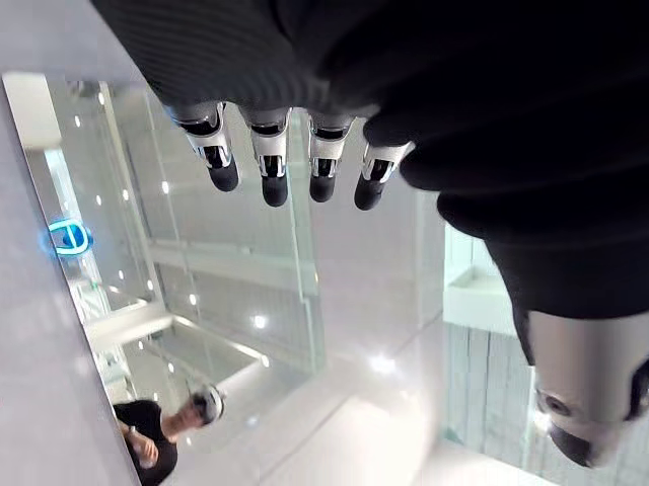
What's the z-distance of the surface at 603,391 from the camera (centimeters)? 6.9
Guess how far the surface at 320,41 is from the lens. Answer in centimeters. 4.6
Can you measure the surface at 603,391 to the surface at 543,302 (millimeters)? 29
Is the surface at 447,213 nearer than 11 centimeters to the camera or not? yes
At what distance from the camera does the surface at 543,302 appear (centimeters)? 6.4
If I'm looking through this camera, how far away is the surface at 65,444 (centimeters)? 46.8
